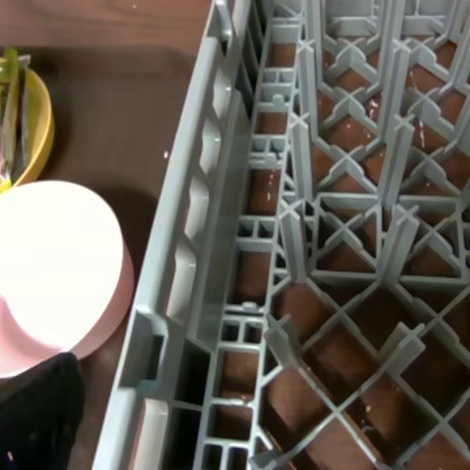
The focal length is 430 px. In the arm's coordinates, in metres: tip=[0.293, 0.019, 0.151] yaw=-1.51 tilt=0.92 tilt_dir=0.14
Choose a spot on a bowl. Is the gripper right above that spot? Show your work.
Bowl: at (24, 300)
Spot straight below the gripper: (313, 428)
Gap right in the image ≈ -0.190 m
Gap up in the image ≈ 0.077 m
Image right, in the arm's axes = (cos(yaw), sin(yaw)) = (cos(-1.51), sin(-1.51)) = (0.061, -0.998)
Image up, in the arm's axes = (-sin(yaw), cos(yaw)) = (0.998, 0.061)
Move = gap right * image right + gap up * image up = -0.190 * (0.061, -0.998) + 0.077 * (0.998, 0.061) = (0.065, 0.194) m
Target = tip + move = (0.293, 0.019) + (0.065, 0.194) = (0.358, 0.213) m
Distance to move = sqrt(0.065^2 + 0.194^2) = 0.205 m
Lined up (within 0.02 m)? 0.205 >= 0.02, so no
